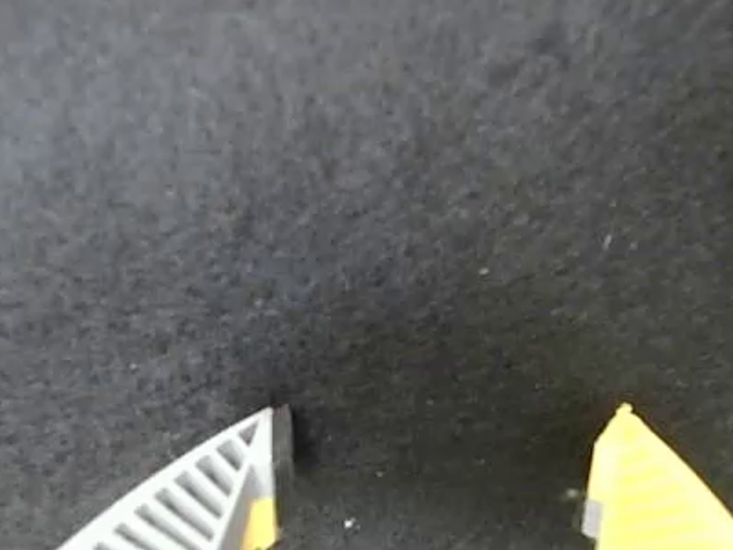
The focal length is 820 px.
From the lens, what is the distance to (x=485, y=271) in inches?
3.31

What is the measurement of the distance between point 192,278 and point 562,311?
0.126ft

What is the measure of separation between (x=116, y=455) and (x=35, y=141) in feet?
0.121

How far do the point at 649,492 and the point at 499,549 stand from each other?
0.070ft

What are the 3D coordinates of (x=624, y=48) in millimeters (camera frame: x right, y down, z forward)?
(23, -20, 75)

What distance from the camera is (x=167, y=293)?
8.6 centimetres

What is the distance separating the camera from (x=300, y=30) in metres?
0.075

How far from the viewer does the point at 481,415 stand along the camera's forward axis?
0.092m

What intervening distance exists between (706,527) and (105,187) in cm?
6.8

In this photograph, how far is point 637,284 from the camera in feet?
0.279

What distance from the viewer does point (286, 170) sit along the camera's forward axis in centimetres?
8.0

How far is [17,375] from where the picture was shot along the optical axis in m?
0.090

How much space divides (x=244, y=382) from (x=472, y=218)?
0.101 ft

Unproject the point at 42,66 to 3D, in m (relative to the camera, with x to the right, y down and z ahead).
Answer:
(-0.030, -0.019, 0.077)

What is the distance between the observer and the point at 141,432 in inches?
3.66

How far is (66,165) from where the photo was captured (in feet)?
0.263

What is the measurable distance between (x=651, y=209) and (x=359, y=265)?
29 millimetres

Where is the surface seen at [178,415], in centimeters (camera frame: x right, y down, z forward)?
(-2.1, 1.6, 9.2)
